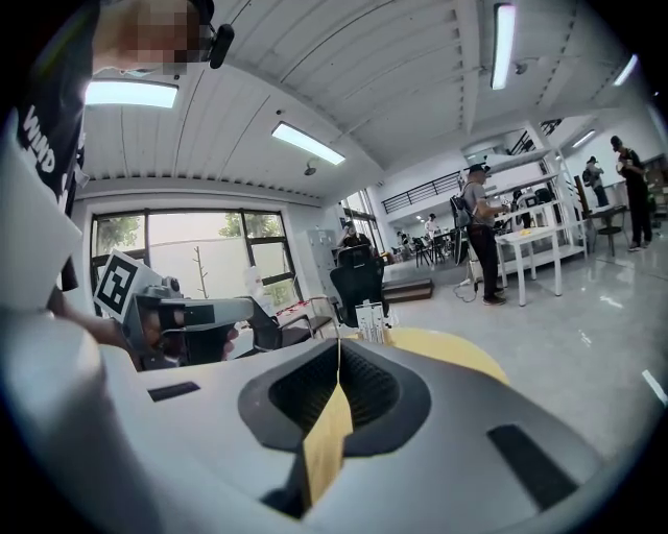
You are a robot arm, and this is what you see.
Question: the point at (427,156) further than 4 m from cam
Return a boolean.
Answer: False

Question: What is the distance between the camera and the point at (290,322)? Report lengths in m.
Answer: 1.318

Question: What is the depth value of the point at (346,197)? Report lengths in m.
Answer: 3.930

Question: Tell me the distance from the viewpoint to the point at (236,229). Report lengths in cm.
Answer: 275.1

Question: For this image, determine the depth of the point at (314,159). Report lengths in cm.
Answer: 250.3

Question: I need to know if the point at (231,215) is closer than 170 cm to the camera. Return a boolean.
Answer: False

